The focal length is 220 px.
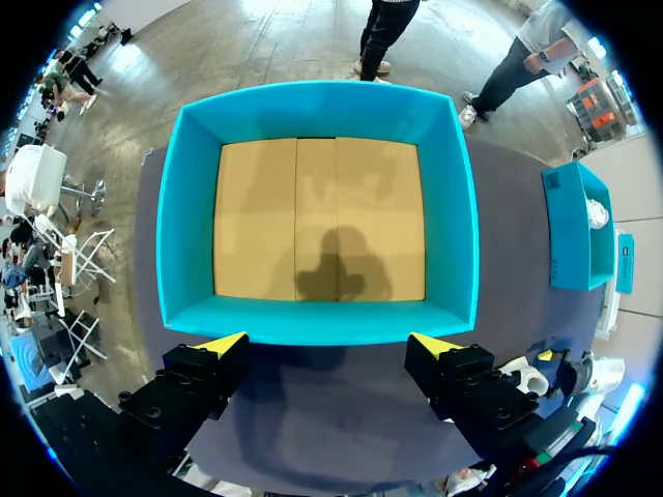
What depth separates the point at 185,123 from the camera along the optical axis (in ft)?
0.716

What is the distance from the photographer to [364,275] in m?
0.338

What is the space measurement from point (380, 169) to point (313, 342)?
0.283m

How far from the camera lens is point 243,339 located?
10.3 cm

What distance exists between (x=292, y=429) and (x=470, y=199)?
0.506m

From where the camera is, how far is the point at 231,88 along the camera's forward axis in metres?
1.110

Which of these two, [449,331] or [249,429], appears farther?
[249,429]

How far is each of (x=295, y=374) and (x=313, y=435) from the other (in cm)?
17.1

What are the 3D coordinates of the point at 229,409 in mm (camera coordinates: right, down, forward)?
(-212, 330, 341)

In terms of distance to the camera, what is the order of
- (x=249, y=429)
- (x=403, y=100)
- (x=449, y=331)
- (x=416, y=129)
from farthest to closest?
(x=249, y=429) > (x=416, y=129) > (x=403, y=100) > (x=449, y=331)

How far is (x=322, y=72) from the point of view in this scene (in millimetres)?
1119

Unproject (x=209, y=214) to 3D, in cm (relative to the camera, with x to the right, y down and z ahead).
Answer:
(-20.0, -6.5, 32.3)

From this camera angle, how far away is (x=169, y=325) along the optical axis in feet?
0.658

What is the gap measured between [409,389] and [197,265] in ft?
1.426

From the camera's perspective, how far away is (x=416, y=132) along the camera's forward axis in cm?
29.7

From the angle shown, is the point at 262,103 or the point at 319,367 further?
the point at 319,367

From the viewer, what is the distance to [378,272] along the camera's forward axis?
33.9 centimetres

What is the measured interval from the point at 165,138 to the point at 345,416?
184.5cm

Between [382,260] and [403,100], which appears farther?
[382,260]

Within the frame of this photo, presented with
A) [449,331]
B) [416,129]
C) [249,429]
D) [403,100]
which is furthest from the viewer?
[249,429]

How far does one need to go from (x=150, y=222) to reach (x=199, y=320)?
0.950 feet

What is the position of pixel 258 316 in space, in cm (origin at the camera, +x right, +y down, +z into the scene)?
(-9.0, 7.9, 26.0)

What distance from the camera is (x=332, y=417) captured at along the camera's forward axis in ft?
1.126
